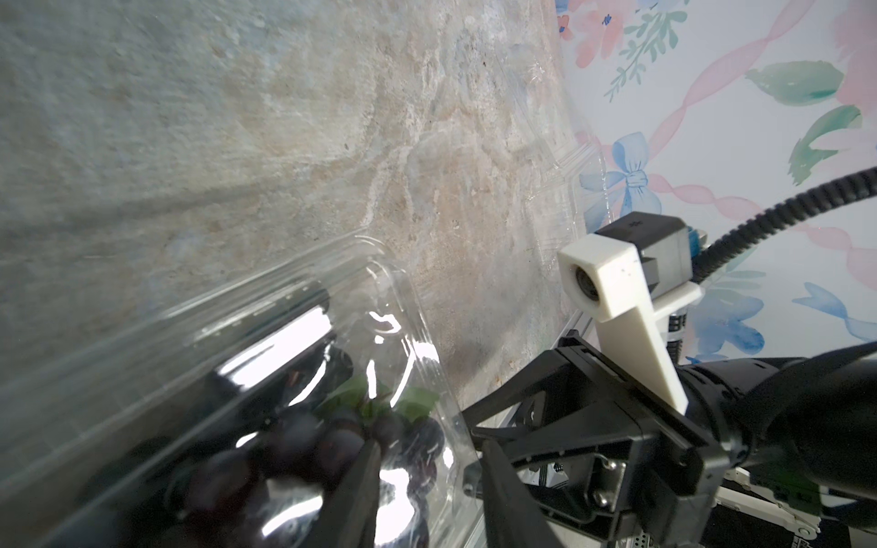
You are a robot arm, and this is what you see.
### does the gripper need to shift left to line up with the container seen at (120, 417)
yes

### What is the forward (approach-axis) distance from the jaw tips to the container seen at (120, 417)? (Unit: cm) Number only.
1.2

